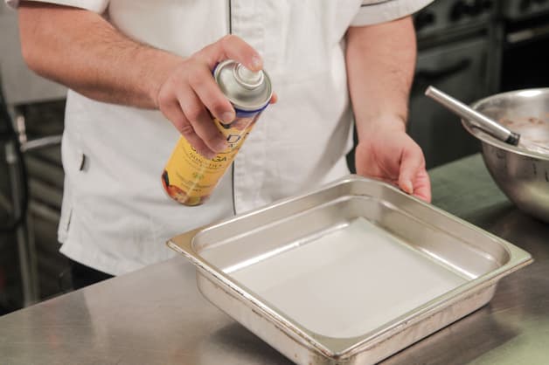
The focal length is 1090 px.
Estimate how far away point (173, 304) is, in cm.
135.2
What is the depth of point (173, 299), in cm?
136.3
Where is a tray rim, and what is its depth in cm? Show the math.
Location: (368, 337)
Opposite edges: (166, 243), (528, 264)
Span in the image = √((528 - 166)² + (264 - 243)²) = 363 px
Actual span ≈ 40.0 cm
Distance from the camera = focal length · actual span / span in the image = 1090 · 40.0 / 363 = 120.1 cm
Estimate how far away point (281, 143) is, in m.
1.63
